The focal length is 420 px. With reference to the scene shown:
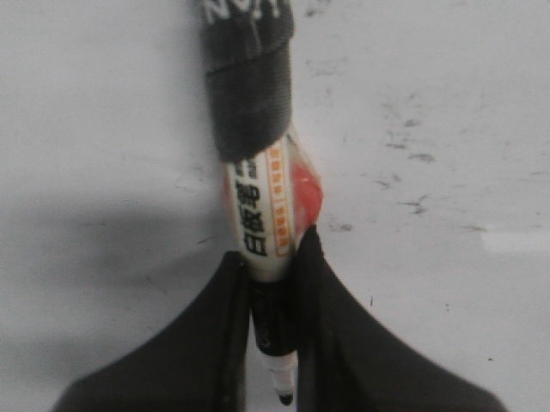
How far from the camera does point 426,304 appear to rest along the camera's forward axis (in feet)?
0.494

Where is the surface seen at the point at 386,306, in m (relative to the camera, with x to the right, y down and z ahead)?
(0.040, 0.044, 0.154)

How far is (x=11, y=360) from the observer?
19.9 centimetres

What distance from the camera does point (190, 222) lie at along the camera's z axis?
0.143m

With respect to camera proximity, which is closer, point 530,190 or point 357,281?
point 530,190

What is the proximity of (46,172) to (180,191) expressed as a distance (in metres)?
0.044

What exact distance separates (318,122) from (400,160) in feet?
0.087

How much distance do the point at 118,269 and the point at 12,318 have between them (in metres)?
0.064

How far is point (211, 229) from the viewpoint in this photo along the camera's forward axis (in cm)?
14.3

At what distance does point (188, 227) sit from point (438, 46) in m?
0.094

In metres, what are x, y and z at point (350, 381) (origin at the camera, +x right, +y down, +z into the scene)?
(0.011, 0.029, 0.063)

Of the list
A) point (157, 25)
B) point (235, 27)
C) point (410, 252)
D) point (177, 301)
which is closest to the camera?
point (235, 27)

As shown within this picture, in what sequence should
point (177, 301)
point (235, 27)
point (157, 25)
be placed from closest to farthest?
point (235, 27), point (157, 25), point (177, 301)

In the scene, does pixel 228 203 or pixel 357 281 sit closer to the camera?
pixel 228 203

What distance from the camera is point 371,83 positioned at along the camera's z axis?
11.3 cm

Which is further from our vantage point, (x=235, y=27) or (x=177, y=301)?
(x=177, y=301)

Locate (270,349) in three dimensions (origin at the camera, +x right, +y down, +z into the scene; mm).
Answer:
(-2, 49, 127)

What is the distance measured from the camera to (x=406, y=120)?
117 millimetres

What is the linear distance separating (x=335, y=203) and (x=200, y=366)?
79 mm

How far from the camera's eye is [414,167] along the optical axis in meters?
0.124

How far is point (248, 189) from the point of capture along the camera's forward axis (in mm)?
104

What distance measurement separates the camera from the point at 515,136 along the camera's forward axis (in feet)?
0.380

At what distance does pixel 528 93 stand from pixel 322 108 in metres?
0.053
